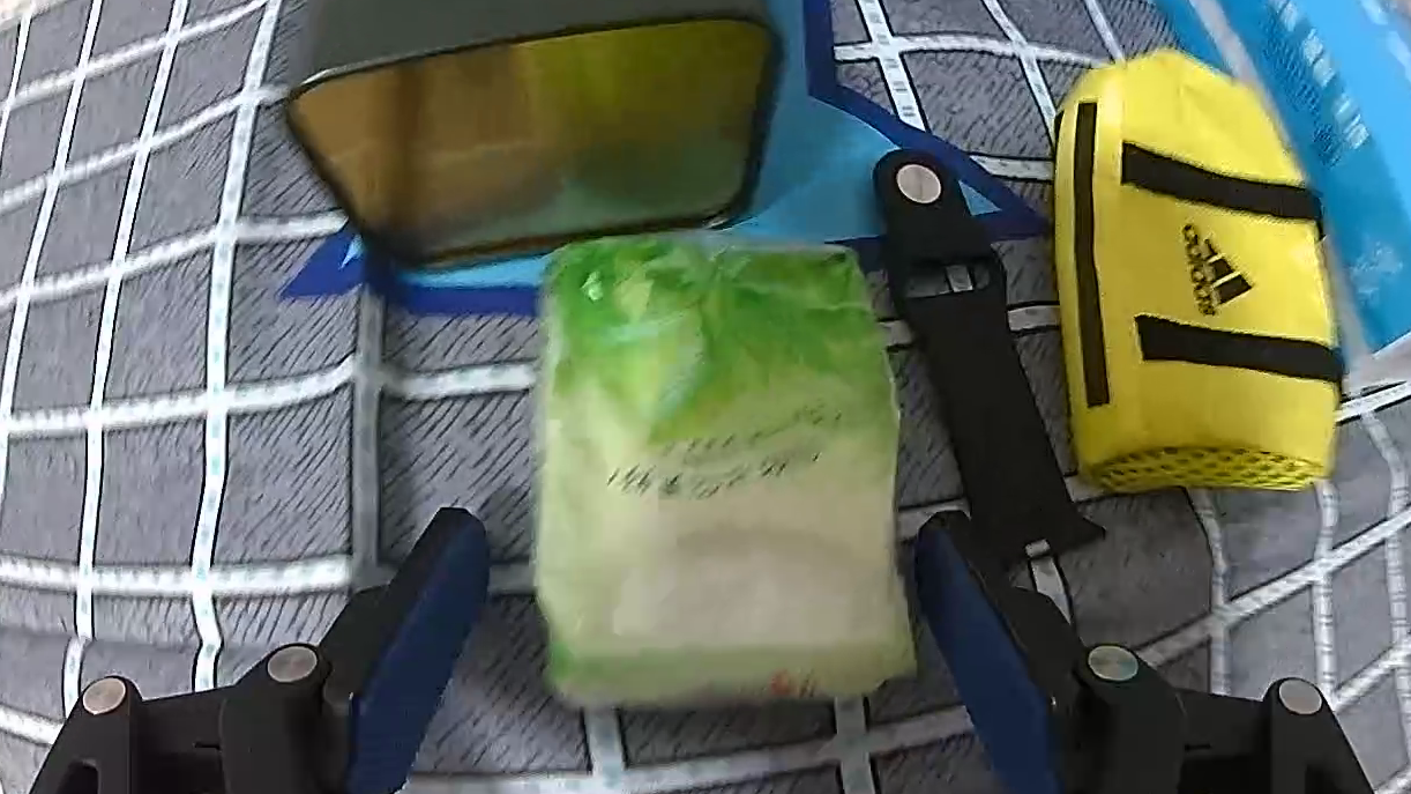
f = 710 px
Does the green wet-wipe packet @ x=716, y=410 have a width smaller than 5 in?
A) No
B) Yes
B
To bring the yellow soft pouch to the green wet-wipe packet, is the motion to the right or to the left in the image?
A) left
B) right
A
